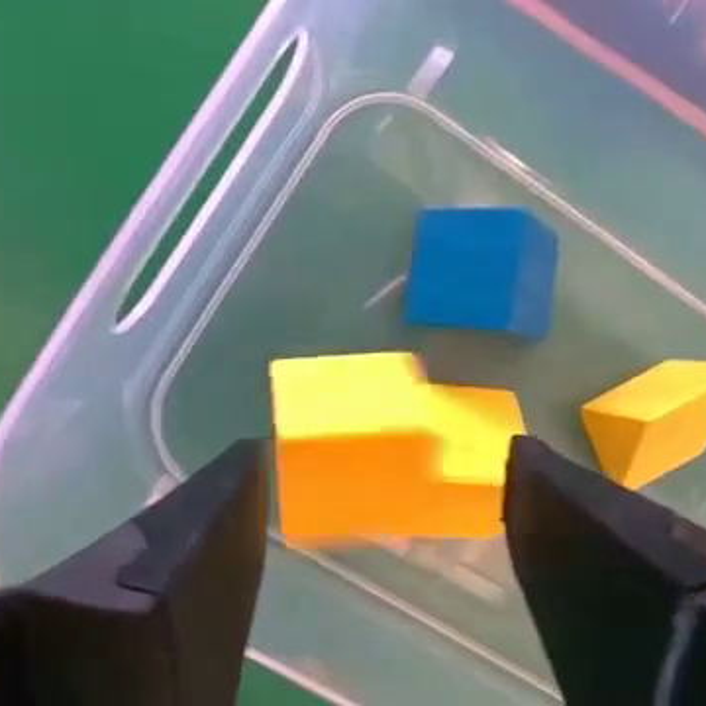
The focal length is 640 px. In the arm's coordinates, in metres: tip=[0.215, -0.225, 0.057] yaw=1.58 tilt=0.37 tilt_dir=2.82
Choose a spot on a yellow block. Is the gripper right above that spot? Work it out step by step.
Yellow block: at (365, 461)
Where the gripper would land: (372, 449)
Error right in the image ≈ -0.001 m
Error up in the image ≈ -0.003 m
Image right, in the arm's axes = (cos(yaw), sin(yaw)) = (cos(1.58), sin(1.58)) = (-0.009, 1.000)
Image up, in the arm's axes = (-sin(yaw), cos(yaw)) = (-1.000, -0.009)
Move = error right · image right + error up · image up = -0.001 · (-0.009, 1.000) + (-0.003) · (-1.000, -0.009) = (0.003, -0.001) m
New position = tip + move = (0.215, -0.225) + (0.003, -0.001) = (0.218, -0.226) m
Length of the move = √(0.003² + (-0.001)²) = 0.003 m
Lined up (within 0.02 m)? 0.003 < 0.02, so yes
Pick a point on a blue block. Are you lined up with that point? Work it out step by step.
Blue block: at (479, 269)
Where the gripper would land: (372, 449)
Error right in the image ≈ 0.032 m
Error up in the image ≈ 0.040 m
Image right, in the arm's axes = (cos(yaw), sin(yaw)) = (cos(1.58), sin(1.58)) = (-0.009, 1.000)
Image up, in the arm's axes = (-sin(yaw), cos(yaw)) = (-1.000, -0.009)
Move = error right · image right + error up · image up = 0.032 · (-0.009, 1.000) + 0.040 · (-1.000, -0.009) = (-0.040, 0.032) m
New position = tip + move = (0.215, -0.225) + (-0.040, 0.032) = (0.175, -0.193) m
Length of the move = √((-0.040)² + 0.032²) = 0.051 m
Lined up (within 0.02 m)? 0.051 ≥ 0.02, so no
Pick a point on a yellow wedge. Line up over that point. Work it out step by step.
Yellow wedge: at (663, 416)
Where the gripper would land: (372, 449)
Error right in the image ≈ 0.081 m
Error up in the image ≈ 0.003 m
Image right, in the arm's axes = (cos(yaw), sin(yaw)) = (cos(1.58), sin(1.58)) = (-0.009, 1.000)
Image up, in the arm's axes = (-sin(yaw), cos(yaw)) = (-1.000, -0.009)
Move = error right · image right + error up · image up = 0.081 · (-0.009, 1.000) + 0.003 · (-1.000, -0.009) = (-0.004, 0.081) m
New position = tip + move = (0.215, -0.225) + (-0.004, 0.081) = (0.211, -0.144) m
Length of the move = √((-0.004)² + 0.081²) = 0.081 m
Lined up to begin with (within 0.02 m)? 0.081 ≥ 0.02, so no
